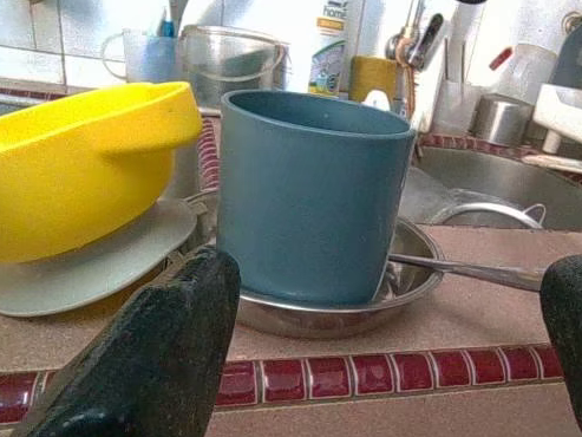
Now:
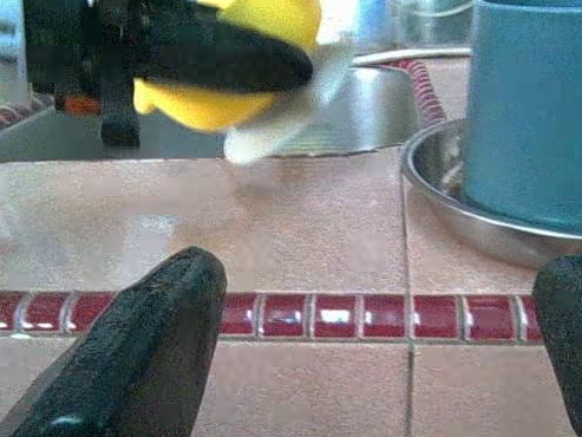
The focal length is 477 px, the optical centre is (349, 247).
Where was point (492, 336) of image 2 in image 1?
[237, 401]
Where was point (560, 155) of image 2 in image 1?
[293, 239]
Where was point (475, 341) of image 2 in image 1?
[220, 408]
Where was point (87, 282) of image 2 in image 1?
out of view
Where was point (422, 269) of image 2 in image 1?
hidden
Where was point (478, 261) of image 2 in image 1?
hidden
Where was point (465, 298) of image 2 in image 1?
hidden
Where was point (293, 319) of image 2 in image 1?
[19, 402]
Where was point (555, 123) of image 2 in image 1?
[288, 212]
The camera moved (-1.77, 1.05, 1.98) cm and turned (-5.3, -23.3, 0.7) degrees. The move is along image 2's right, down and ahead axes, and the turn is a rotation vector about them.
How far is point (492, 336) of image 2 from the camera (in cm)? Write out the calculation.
Same point in image 1: (237, 401)
Lens distortion: small
Corrected for the turn = (237, 401) rotated by (5.3, 23.3, -0.7) degrees = (436, 352)
Shift in x = 436 − 492 = -56 px
Pixels from centre = 436 − 349 = 87 px
Depth = (focal length × move right − pixels from centre × move ahead) ÷ shift = (477 × (-1.77) − 87 × 1.98) ÷ (-56) = (-844.29 − 172.26) ÷ (-56) = -1016.55 ÷ (-56) = 18.2 cm
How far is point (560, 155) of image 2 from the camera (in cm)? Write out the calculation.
Same point in image 1: (293, 239)
Lens distortion: small
Corrected for the turn = (293, 239) rotated by (5.3, 23.3, -0.7) degrees = (491, 192)
Shift in x = 491 − 560 = -69 px
Pixels from centre = 491 − 349 = 142 px
Depth = (focal length × move right − pixels from centre × move ahead) ÷ shift = (477 × (-1.77) − 142 × 1.98) ÷ (-69) = (-844.29 − 281.16) ÷ (-69) = -1125.45 ÷ (-69) = 16.3 cm
